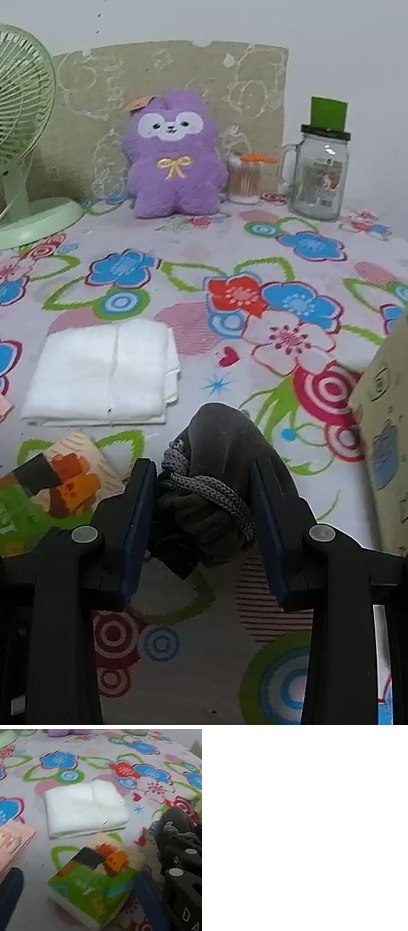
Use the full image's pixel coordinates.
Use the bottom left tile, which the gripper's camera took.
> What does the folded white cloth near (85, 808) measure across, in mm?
It measures about 91mm.
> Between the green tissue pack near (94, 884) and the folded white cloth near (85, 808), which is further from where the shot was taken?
The folded white cloth is farther.
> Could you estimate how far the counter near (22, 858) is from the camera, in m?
Approximately 0.172m.
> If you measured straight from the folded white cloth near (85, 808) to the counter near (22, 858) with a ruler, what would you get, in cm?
About 8.3cm.
